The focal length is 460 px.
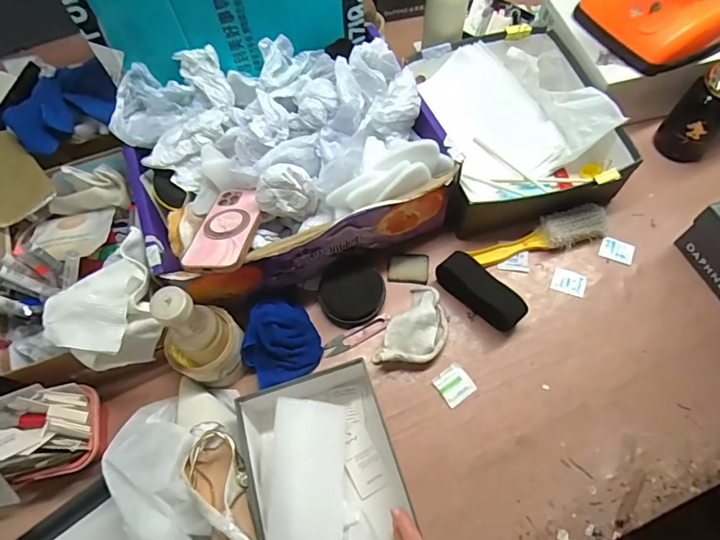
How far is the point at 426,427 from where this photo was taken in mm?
581

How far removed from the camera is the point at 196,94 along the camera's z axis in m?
0.634

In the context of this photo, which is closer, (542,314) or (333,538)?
(333,538)

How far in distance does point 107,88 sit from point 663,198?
0.843 meters

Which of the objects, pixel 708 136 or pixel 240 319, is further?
pixel 708 136

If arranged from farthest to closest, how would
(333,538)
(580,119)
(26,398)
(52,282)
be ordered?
(580,119), (52,282), (26,398), (333,538)

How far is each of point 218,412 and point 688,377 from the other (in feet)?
1.981

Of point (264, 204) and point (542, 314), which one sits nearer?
point (264, 204)

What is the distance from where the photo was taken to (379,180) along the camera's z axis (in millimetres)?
555

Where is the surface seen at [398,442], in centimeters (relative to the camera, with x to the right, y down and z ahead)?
(4.7, 21.4, 56.7)

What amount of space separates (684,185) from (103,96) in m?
0.885

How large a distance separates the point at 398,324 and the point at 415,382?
8.0cm

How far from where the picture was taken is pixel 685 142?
69.8 cm

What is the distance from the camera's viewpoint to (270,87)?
588mm

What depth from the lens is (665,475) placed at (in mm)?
533

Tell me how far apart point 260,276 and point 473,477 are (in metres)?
0.369

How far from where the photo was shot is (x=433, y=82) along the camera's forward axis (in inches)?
31.03

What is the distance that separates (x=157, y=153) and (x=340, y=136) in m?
0.242

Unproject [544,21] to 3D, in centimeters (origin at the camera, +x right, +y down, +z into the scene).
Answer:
(31.0, -41.9, 77.2)

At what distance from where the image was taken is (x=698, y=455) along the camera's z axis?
545 millimetres

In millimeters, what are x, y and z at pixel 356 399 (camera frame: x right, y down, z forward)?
(-4, 169, 600)

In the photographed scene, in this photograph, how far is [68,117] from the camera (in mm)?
667

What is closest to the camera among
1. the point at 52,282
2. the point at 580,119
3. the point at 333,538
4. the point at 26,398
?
the point at 333,538
